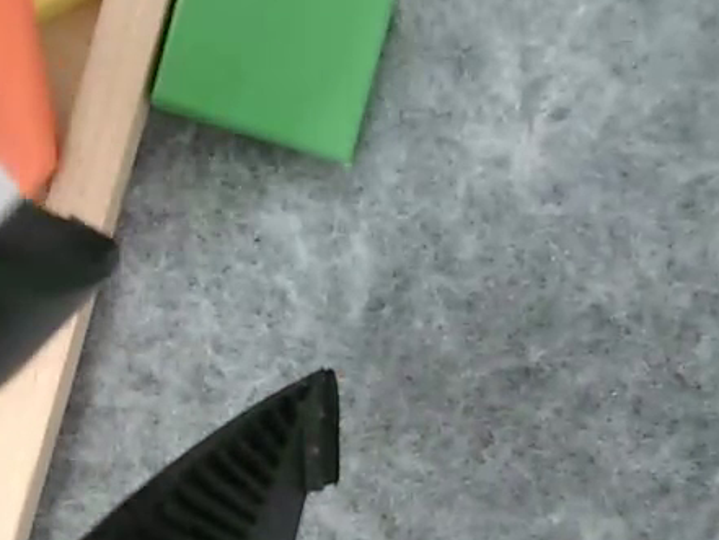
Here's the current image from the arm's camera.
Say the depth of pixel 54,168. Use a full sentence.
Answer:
Looking through the camera, pixel 54,168 is about 5.3 in away.
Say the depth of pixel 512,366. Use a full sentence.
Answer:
Looking through the camera, pixel 512,366 is about 5.9 in away.
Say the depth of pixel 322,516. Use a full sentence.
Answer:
Looking through the camera, pixel 322,516 is about 5.9 in away.
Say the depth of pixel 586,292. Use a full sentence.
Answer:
Looking through the camera, pixel 586,292 is about 5.9 in away.
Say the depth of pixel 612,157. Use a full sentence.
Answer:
Looking through the camera, pixel 612,157 is about 5.8 in away.
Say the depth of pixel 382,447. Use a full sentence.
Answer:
Looking through the camera, pixel 382,447 is about 5.9 in away.
